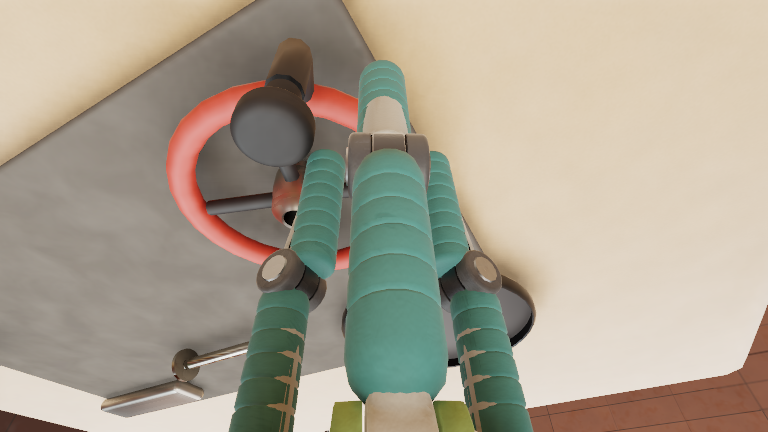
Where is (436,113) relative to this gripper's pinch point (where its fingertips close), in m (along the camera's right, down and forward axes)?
(0.035, -0.048, 0.127)

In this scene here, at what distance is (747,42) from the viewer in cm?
22.7

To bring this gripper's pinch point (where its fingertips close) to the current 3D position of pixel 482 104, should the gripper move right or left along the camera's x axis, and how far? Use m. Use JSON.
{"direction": "right", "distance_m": 0.064}

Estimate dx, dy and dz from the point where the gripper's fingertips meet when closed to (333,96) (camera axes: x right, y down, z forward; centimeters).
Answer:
(-2.4, -4.2, 7.0)

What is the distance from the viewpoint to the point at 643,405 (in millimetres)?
1981

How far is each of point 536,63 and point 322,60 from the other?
4.90 inches

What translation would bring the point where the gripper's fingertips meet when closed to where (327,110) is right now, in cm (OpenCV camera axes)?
(-2.7, -3.5, 7.2)

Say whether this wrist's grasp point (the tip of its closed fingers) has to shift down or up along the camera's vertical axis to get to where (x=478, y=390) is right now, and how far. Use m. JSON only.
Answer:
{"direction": "down", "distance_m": 0.058}

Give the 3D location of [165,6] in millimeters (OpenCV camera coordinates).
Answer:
(-113, -109, 206)

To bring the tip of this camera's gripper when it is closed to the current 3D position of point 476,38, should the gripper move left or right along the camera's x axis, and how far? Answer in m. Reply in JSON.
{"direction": "right", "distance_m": 0.053}

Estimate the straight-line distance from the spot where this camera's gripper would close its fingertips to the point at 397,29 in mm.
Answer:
122

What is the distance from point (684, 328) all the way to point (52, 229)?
67.0 centimetres

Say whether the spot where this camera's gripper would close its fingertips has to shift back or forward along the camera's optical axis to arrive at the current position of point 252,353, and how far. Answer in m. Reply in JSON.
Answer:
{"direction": "back", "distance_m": 0.034}

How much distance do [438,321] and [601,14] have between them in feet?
0.757

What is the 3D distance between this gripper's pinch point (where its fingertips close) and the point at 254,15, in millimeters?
122

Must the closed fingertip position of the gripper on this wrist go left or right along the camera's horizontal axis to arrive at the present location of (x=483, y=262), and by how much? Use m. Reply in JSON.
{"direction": "right", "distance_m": 0.029}

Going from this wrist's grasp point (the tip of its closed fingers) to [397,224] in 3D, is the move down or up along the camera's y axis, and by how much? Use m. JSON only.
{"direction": "down", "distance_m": 0.019}

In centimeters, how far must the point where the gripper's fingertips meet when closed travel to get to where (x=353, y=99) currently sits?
8.8

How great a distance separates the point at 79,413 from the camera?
679 millimetres

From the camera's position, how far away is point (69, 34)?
0.215 meters
